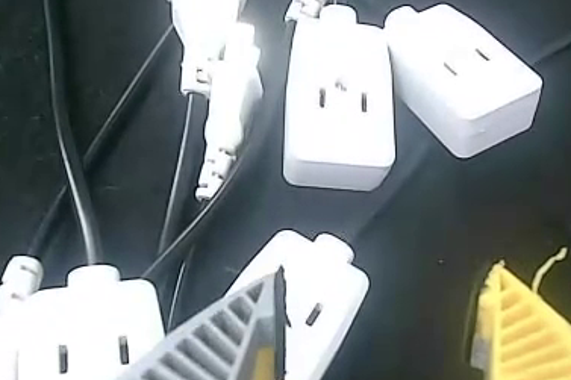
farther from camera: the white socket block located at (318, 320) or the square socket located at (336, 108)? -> The square socket is further away.
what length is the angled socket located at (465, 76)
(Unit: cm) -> I make the angled socket located at (465, 76) about 5.9 cm.
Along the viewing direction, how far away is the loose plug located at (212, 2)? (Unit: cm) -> About 21.3 cm from the camera.
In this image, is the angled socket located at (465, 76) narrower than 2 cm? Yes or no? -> No
